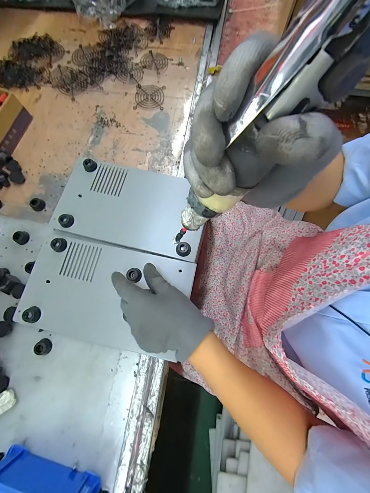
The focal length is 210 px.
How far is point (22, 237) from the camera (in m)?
0.37
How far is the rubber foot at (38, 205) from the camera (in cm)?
39.4
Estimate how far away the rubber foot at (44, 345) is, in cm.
33.3
